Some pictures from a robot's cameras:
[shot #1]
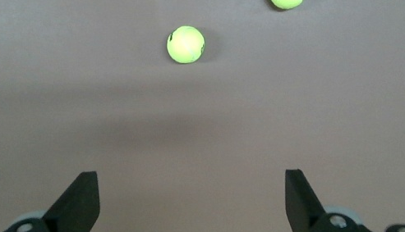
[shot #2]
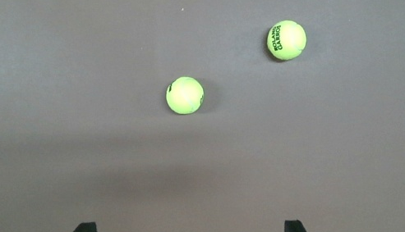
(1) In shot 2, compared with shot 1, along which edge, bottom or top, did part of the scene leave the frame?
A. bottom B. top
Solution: A
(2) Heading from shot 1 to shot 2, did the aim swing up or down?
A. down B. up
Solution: B
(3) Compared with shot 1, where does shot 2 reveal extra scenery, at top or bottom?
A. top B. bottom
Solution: A
